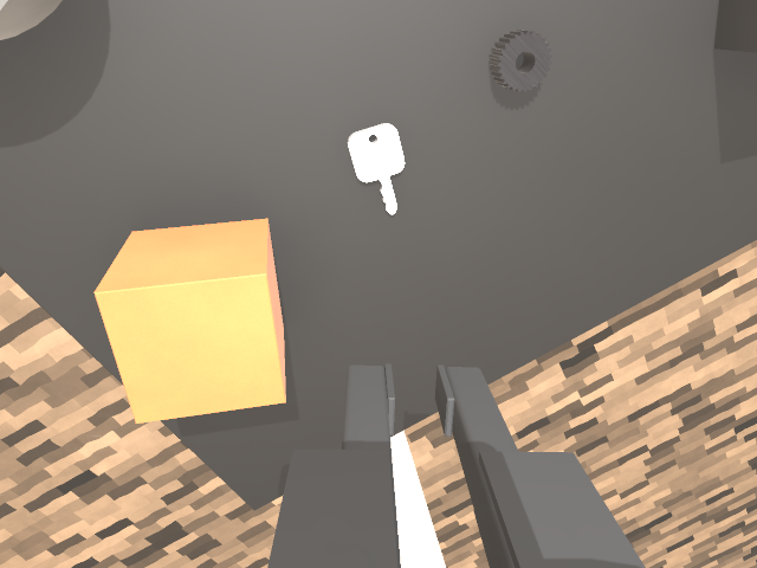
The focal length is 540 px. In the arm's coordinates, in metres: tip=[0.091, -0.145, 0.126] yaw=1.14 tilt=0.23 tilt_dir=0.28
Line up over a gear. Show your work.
Gear: pixel (529, 65)
Where the gripper would land: (363, 248)
Error right in the image ≈ 0.071 m
Error up in the image ≈ 0.089 m
Image right, in the arm's axes = (cos(yaw), sin(yaw)) = (cos(1.14), sin(1.14)) = (0.418, 0.909)
Image up, in the arm's axes = (-sin(yaw), cos(yaw)) = (-0.909, 0.418)
Move = error right × image right + error up × image up = 0.071 × (0.418, 0.909) + 0.089 × (-0.909, 0.418) = (-0.051, 0.102) m
New position = tip + move = (0.091, -0.145) + (-0.051, 0.102) = (0.040, -0.043) m
Distance to move = √((-0.051)² + 0.102²) = 0.114 m
Lined up before moving (within 0.02 m)? 0.114 ≥ 0.02, so no
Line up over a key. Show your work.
Key: pixel (377, 159)
Where the gripper would land: (363, 248)
Error right in the image ≈ 0.005 m
Error up in the image ≈ 0.046 m
Image right, in the arm's axes = (cos(yaw), sin(yaw)) = (cos(1.14), sin(1.14)) = (0.418, 0.909)
Image up, in the arm's axes = (-sin(yaw), cos(yaw)) = (-0.909, 0.418)
Move = error right × image right + error up × image up = 0.005 × (0.418, 0.909) + 0.046 × (-0.909, 0.418) = (-0.040, 0.024) m
New position = tip + move = (0.091, -0.145) + (-0.040, 0.024) = (0.051, -0.121) m
Distance to move = √((-0.040)² + 0.024²) = 0.047 m
Lined up before moving (within 0.02 m)? 0.047 ≥ 0.02, so no
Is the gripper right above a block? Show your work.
Block: pixel (195, 320)
Where the gripper would land: (363, 248)
Error right in the image ≈ -0.074 m
Error up in the image ≈ -0.001 m
Image right, in the arm's axes = (cos(yaw), sin(yaw)) = (cos(1.14), sin(1.14)) = (0.418, 0.909)
Image up, in the arm's axes = (-sin(yaw), cos(yaw)) = (-0.909, 0.418)
Move = error right × image right + error up × image up = -0.074 × (0.418, 0.909) + (-0.001) × (-0.909, 0.418) = (-0.030, -0.068) m
New position = tip + move = (0.091, -0.145) + (-0.030, -0.068) = (0.061, -0.213) m
Distance to move = √((-0.030)² + (-0.068)²) = 0.074 m
Lined up (within 0.02 m)? 0.074 ≥ 0.02, so no
